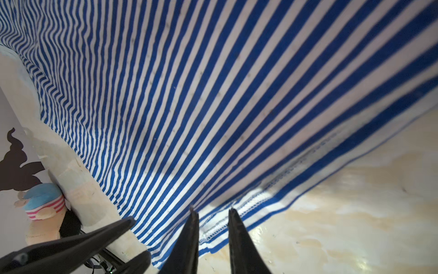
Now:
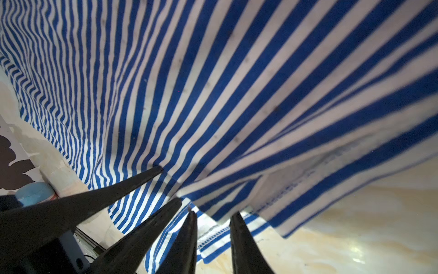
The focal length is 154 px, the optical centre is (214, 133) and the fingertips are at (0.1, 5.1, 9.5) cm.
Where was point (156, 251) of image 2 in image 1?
[164, 245]
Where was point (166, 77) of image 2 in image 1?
[190, 86]
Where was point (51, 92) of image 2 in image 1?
[75, 96]
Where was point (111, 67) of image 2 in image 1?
[135, 76]
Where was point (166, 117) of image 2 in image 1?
[183, 122]
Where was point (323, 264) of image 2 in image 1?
[311, 240]
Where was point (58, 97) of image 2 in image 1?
[81, 101]
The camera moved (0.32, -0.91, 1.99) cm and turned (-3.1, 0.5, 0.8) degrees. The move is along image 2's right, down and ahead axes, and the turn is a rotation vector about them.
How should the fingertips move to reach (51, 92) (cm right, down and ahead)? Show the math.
Same point in image 1: (75, 96)
Lens distortion: small
With the camera's turn undone = (75, 96) rotated by (3.1, -0.5, -0.8) degrees = (70, 89)
Disparity in x = 70 - 51 = 19 px
Pixels from centre = 70 - 214 = -144 px
Depth = (focal length * move right - pixels from centre * move ahead) / disparity = (154 * 0.32 - (-144) * 1.99) / 19 = (49.28 - (-286.56)) / 19 = 335.84 / 19 = 17.7 cm
Right of the camera ~ -18.8 cm
Down from the camera ~ -4.4 cm
Offset = (right, down, depth) - fingertips = (-18.8, -4.4, 17.7) - (0.1, 5.1, 9.5) = (-18.9, -9.5, 8.2) cm
Is that point where the fingertips would close? no
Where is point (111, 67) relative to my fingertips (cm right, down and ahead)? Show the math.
Same point in image 1: (135, 76)
Lens distortion: small
With the camera's turn undone = (135, 76) rotated by (3.1, -0.5, -0.8) degrees = (131, 67)
Disparity in x = 131 - 111 = 20 px
Pixels from centre = 131 - 214 = -83 px
Depth = (focal length * move right - pixels from centre * move ahead) / disparity = (154 * 0.32 - (-83) * 1.99) / 20 = (49.28 - (-165.17)) / 20 = 214.45 / 20 = 10.7 cm
Right of the camera ~ -7.2 cm
Down from the camera ~ -4.2 cm
Offset = (right, down, depth) - fingertips = (-7.2, -4.2, 10.7) - (0.1, 5.1, 9.5) = (-7.3, -9.3, 1.2) cm
Is that point where the fingertips would close? no
